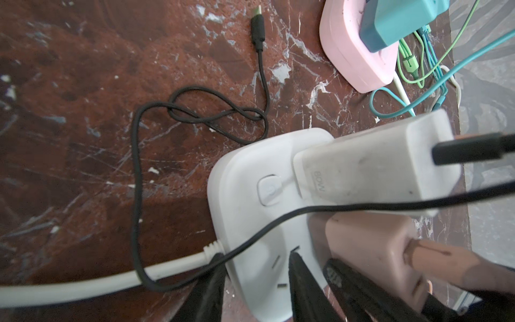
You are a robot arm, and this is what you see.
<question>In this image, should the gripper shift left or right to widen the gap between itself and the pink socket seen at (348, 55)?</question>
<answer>left</answer>
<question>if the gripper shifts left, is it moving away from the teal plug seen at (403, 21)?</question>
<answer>yes</answer>
